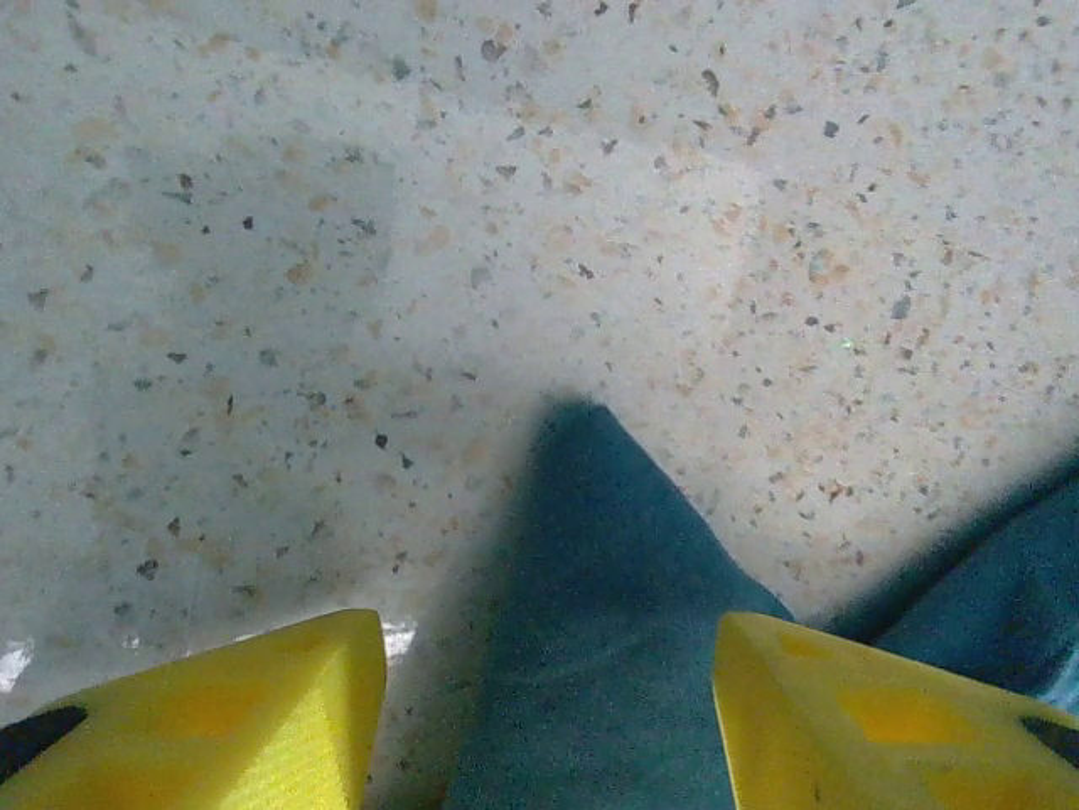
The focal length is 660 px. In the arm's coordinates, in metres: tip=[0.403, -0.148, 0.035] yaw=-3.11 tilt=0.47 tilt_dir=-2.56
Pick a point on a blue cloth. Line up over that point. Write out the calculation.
Blue cloth: at (599, 626)
Going straight down, the gripper lands at: (521, 607)
Offset right in the image: about 0.011 m
Offset up in the image: about -0.003 m
Image right, in the arm's axes = (cos(yaw), sin(yaw)) = (cos(-3.11), sin(-3.11)) = (-1.000, -0.032)
Image up, in the arm's axes = (-sin(yaw), cos(yaw)) = (0.032, -1.000)
Move = offset right * image right + offset up * image up = 0.011 * (-1.000, -0.032) + (-0.003) * (0.032, -1.000) = (-0.011, 0.003) m
Target = tip + move = (0.403, -0.148) + (-0.011, 0.003) = (0.392, -0.145) m
Distance to move = sqrt((-0.011)^2 + 0.003^2) = 0.011 m
Lined up before the move (within 0.02 m)? 0.011 < 0.02, so yes
